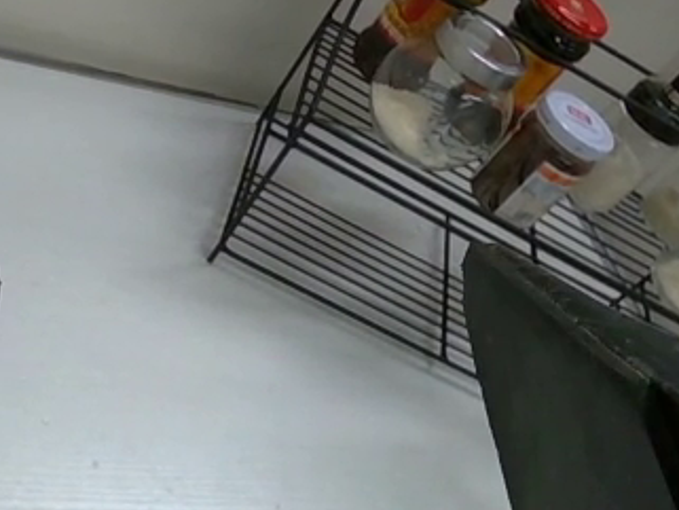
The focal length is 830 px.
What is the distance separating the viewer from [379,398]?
67.1cm

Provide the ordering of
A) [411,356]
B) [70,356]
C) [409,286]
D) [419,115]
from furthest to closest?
[409,286], [411,356], [419,115], [70,356]

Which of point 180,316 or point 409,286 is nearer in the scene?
point 180,316

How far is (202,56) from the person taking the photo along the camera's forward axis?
774mm

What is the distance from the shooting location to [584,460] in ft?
0.33

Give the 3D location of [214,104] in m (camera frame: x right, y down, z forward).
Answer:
(-0.121, -0.145, 0.782)

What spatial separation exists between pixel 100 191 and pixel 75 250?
0.07 meters

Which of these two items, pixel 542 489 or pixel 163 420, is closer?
pixel 542 489

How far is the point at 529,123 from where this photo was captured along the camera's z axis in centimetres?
60.3

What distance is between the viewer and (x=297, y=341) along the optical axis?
661 millimetres

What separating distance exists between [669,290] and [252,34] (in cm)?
42.4

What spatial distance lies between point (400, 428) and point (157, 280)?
22.0cm

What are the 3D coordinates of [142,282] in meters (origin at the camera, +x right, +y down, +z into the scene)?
(-0.148, 0.020, 0.614)

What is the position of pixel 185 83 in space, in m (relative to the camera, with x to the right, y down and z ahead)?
(-0.152, -0.169, 0.795)

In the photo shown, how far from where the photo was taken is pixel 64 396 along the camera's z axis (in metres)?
0.53

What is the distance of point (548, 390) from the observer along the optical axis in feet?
0.36

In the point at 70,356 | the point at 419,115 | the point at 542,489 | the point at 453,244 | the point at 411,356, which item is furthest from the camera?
the point at 453,244

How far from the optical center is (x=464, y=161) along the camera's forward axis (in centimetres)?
62.9

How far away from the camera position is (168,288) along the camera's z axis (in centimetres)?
62.3

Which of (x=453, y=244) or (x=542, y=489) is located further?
(x=453, y=244)

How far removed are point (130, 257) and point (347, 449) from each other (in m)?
0.21

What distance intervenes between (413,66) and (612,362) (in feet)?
1.72

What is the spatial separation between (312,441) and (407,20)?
323mm
